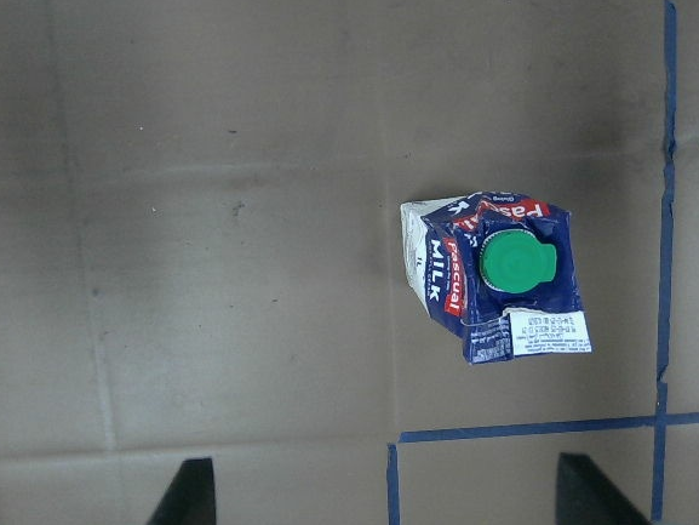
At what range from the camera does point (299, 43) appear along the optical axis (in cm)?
44.0

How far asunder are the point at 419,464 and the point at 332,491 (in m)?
0.08

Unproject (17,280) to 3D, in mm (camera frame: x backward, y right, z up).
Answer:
(-461, -276, -15)

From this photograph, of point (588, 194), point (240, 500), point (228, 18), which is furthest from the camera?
point (240, 500)

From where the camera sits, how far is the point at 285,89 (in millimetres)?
445

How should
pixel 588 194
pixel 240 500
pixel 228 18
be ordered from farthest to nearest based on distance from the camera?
1. pixel 240 500
2. pixel 588 194
3. pixel 228 18

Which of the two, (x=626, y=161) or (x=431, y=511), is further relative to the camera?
(x=431, y=511)

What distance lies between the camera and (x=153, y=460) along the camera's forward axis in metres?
0.49

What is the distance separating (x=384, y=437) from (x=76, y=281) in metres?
0.29

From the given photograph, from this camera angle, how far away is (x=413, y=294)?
474mm

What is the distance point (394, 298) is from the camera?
0.47m

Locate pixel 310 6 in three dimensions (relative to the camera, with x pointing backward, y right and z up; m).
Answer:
(-0.436, -0.030, 0.198)

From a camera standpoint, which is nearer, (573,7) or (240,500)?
(573,7)

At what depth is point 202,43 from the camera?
0.44 meters

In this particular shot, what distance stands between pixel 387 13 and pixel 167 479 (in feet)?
1.42

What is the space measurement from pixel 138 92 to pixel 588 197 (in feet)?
1.22

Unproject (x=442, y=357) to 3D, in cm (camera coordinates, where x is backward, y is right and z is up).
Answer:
(-48.3, 8.0, -8.1)

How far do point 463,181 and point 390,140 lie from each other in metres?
0.07

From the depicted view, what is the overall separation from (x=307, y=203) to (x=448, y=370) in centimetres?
18.7

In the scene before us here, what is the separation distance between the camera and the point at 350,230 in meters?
0.46

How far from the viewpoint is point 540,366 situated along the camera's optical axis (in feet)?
1.60

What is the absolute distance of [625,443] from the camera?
0.50m
